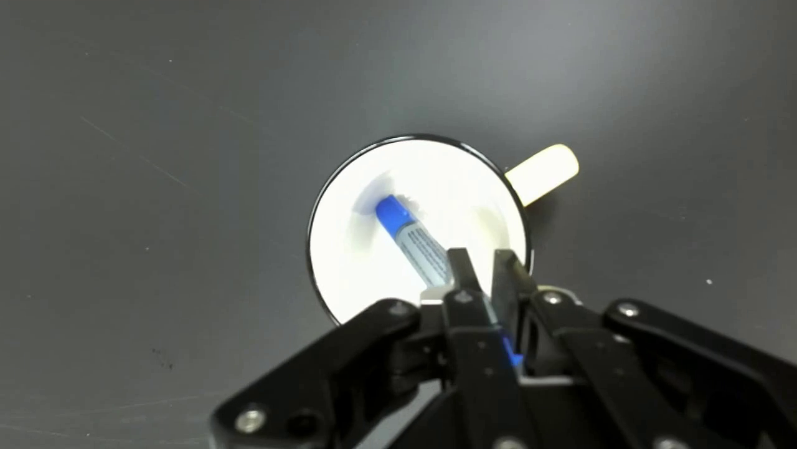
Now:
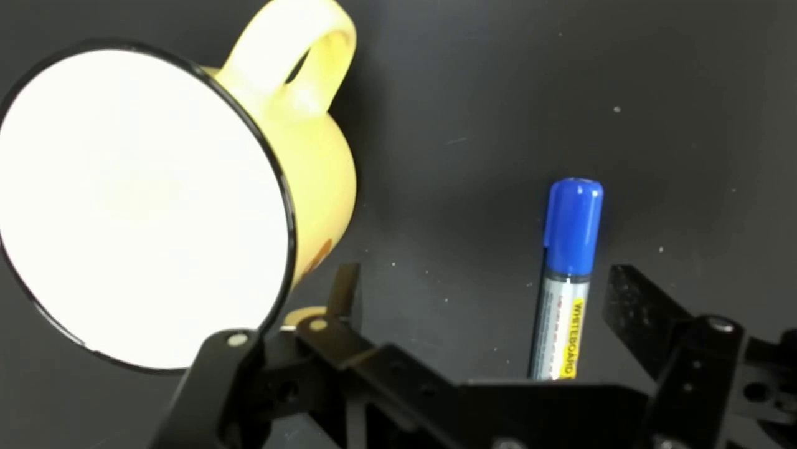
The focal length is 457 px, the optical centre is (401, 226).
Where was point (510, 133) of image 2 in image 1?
[629, 271]
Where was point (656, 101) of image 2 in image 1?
[741, 285]
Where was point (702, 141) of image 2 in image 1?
[767, 324]
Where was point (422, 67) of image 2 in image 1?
[580, 204]
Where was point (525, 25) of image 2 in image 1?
[663, 203]
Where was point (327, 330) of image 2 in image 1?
on the gripper
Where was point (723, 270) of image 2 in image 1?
hidden
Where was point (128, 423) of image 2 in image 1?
[230, 389]
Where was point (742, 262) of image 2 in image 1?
hidden
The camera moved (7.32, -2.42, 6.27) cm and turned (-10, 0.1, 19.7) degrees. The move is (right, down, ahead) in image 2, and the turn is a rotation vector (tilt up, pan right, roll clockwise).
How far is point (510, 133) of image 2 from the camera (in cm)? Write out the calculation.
In image 1: (629, 271)
Lens distortion: small
Corrected for the turn = (629, 271) rotated by (10, -0.1, -19.7) degrees = (619, 112)
Parallax in x = 619 - 510 = 109 px
Pixels from centre = 619 - 401 = 218 px
Depth = (focal length * move right - pixels from centre * move ahead) / parallax = (457 * 7.32 - 218 * 6.27) / 109 = (3345.24 - 1366.86) / 109 = 1978.38 / 109 = 18.2 cm
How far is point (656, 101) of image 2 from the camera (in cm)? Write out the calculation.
In image 1: (741, 285)
Lens distortion: small
Corrected for the turn = (741, 285) rotated by (10, -0.1, -19.7) degrees = (731, 87)
Parallax in x = 731 - 656 = 75 px
Pixels from centre = 731 - 401 = 330 px
Depth = (focal length * move right - pixels from centre * move ahead) / parallax = (457 * 7.32 - 330 * 6.27) / 75 = (3345.24 - 2069.1) / 75 = 1276.14 / 75 = 17.0 cm
